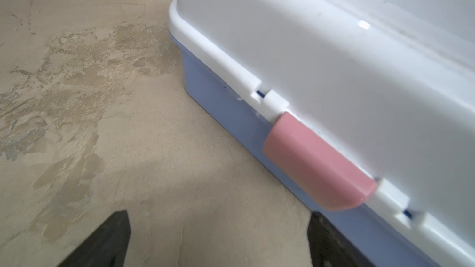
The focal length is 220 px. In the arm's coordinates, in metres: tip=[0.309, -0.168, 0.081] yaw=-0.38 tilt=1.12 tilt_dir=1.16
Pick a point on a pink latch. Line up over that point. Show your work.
Pink latch: pixel (317, 161)
Where the gripper would land: (207, 244)
Gap right in the picture ≈ 0.048 m
Gap up in the picture ≈ 0.023 m
Picture right, in the arm's axes = (cos(yaw), sin(yaw)) = (cos(-0.38), sin(-0.38)) = (0.929, -0.371)
Picture up, in the arm's axes = (-sin(yaw), cos(yaw)) = (0.371, 0.929)
Move = gap right × picture right + gap up × picture up = 0.048 × (0.929, -0.371) + 0.023 × (0.371, 0.929) = (0.053, 0.004) m
New position = tip + move = (0.309, -0.168) + (0.053, 0.004) = (0.362, -0.164) m
Distance to move = √(0.053² + 0.004²) = 0.053 m
Lined up before moving (within 0.02 m)? 0.053 ≥ 0.02, so no
